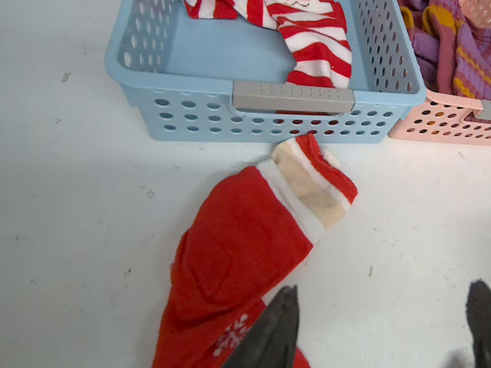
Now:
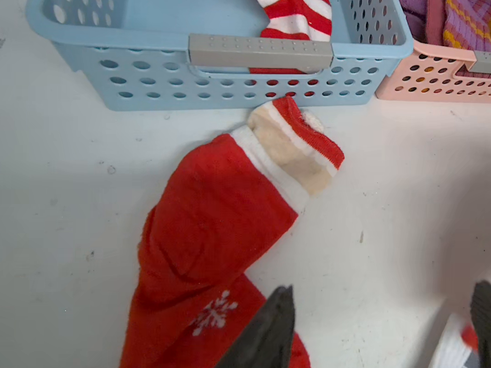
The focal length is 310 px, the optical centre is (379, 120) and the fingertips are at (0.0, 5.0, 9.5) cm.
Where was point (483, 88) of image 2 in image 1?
[489, 132]
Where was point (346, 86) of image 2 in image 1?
[362, 126]
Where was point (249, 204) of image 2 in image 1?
[270, 233]
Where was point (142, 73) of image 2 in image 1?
[188, 110]
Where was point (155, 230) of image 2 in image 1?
[187, 253]
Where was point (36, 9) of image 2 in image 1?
[112, 57]
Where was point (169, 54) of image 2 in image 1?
[214, 96]
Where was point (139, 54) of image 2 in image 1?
[189, 95]
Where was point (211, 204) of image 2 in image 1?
[236, 232]
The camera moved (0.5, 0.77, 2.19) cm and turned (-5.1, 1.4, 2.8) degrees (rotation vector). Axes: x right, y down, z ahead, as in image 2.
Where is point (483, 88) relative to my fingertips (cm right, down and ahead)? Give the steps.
In image 1: (489, 132)
Lens distortion: small, but non-square pixels can throw off triangulation
Estimated depth ~ 32.6 cm
Right of the camera ~ 10.9 cm
Down from the camera ~ -3.1 cm
Offset = (right, down, depth) - fingertips = (10.9, -3.1, 32.6) - (0.0, 5.0, 9.5) = (10.9, -8.1, 23.1) cm
If I closed now, would that point be between the fingertips? no
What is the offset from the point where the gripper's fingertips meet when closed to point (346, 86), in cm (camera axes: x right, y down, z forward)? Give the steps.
In image 1: (362, 126)
Lens distortion: small, but non-square pixels can throw off triangulation
Estimated depth ~ 25.2 cm
Right of the camera ~ -2.7 cm
Down from the camera ~ -2.6 cm
Offset = (right, down, depth) - fingertips = (-2.7, -2.6, 25.2) - (0.0, 5.0, 9.5) = (-2.7, -7.6, 15.7) cm
If I closed now, would that point be between the fingertips? no
